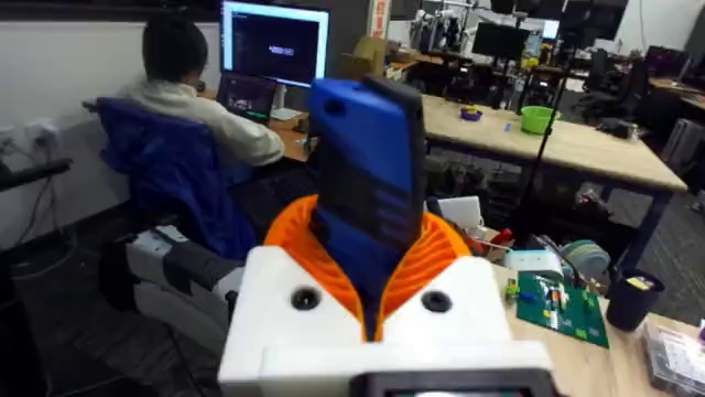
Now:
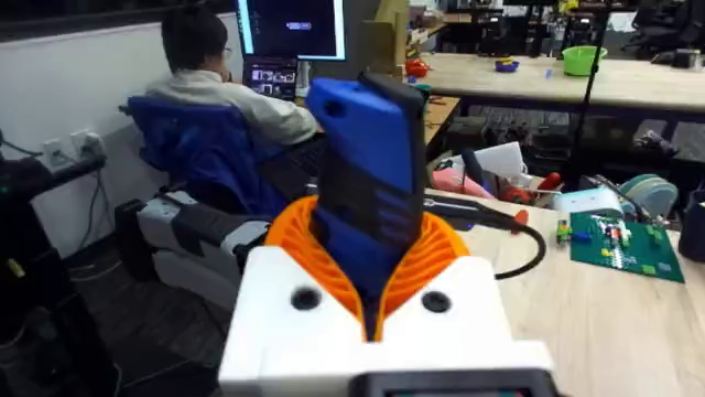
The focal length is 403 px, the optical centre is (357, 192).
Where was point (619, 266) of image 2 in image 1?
[556, 327]
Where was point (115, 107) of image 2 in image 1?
[78, 102]
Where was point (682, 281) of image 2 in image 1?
[607, 347]
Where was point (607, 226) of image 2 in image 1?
[549, 289]
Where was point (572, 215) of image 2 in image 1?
[520, 274]
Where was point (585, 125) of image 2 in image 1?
[535, 178]
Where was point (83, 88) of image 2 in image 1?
[46, 79]
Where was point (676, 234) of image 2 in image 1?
[606, 301]
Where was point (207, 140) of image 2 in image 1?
[177, 152]
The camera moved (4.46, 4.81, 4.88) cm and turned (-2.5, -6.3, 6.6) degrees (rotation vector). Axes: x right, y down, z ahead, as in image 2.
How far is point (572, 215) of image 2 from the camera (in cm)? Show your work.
In image 1: (520, 274)
Lens distortion: small
With the camera's turn undone = (520, 274) rotated by (2.5, 6.3, -6.6) degrees = (581, 237)
Disparity in y = 237 - 215 = 22 px
Pixels from centre = 237 - 192 = 45 px
Depth = (focal length · move down - pixels from centre · move ahead) / disparity = (403 · 4.81 - 45 · 4.88) / 22 = (1938.43 - 219.6) / 22 = 1718.83 / 22 = 78.1 cm
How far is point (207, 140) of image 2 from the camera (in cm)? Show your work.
In image 1: (177, 152)
Lens distortion: small
With the camera's turn undone = (177, 152) rotated by (2.5, 6.3, -6.6) degrees = (223, 154)
Disparity in x = 223 - 207 = 16 px
Pixels from centre = 223 - 357 = -134 px
Depth = (focal length · move right - pixels from centre · move ahead) / disparity = (403 · 4.46 - (-134) · 4.88) / 16 = (1797.38 - (-653.92)) / 16 = 2451.3 / 16 = 153.2 cm
